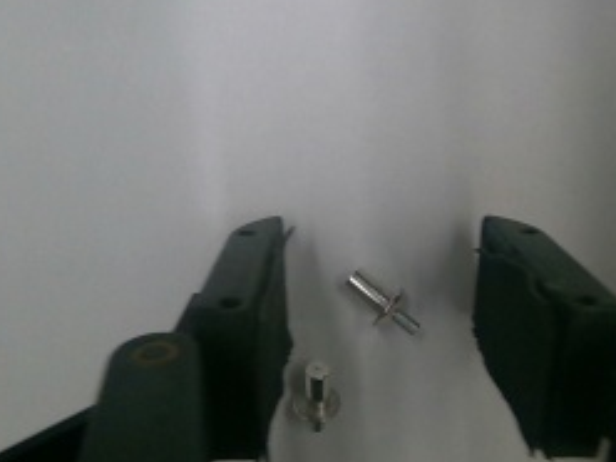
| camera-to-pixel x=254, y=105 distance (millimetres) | 109 |
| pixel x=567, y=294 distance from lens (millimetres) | 67 |
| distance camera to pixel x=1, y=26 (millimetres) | 109 |
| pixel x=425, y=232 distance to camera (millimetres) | 111 |
